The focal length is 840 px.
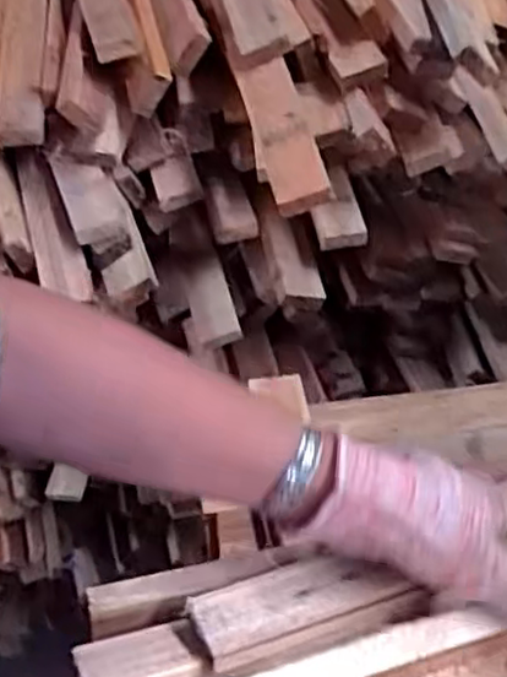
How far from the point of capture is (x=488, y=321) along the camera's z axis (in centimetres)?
101.3

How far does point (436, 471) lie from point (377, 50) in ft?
1.42

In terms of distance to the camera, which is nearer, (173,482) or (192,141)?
(173,482)

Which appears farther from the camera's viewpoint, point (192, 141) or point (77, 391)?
point (192, 141)

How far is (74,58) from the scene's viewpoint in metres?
0.80

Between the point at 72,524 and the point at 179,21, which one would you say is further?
the point at 72,524

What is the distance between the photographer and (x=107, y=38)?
0.77m

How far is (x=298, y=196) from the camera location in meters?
0.62

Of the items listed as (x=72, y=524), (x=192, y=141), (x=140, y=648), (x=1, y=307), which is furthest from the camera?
(x=72, y=524)

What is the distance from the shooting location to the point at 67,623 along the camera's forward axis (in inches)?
59.22

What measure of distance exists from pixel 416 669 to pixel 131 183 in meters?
0.53

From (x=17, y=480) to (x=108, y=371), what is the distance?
2.571 ft

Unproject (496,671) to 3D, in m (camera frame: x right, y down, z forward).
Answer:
(0.131, 0.179, 0.443)

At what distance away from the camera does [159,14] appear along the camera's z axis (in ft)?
2.68

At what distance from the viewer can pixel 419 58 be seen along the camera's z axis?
2.403 feet

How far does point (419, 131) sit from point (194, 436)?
1.473ft

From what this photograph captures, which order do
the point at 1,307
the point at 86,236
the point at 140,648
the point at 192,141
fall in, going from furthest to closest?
the point at 192,141 → the point at 86,236 → the point at 140,648 → the point at 1,307

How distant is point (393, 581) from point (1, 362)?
236 mm

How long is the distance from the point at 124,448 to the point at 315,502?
0.10m

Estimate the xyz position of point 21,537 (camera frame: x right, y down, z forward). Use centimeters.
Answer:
(-33.0, 28.3, 117.9)

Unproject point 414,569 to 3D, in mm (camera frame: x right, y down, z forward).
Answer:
(81, 117, 419)

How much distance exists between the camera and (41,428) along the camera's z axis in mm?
416

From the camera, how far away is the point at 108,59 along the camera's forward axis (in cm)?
77.3
